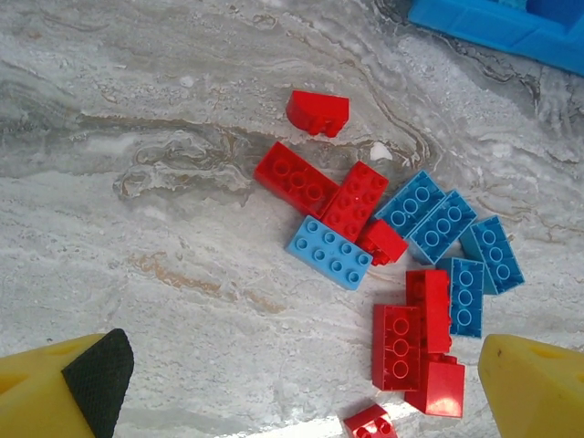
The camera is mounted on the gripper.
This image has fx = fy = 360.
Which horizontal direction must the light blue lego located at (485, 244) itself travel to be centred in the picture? Left.
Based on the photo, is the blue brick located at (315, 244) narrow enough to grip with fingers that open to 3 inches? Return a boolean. True
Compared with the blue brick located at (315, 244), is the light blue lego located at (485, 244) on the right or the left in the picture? Right.
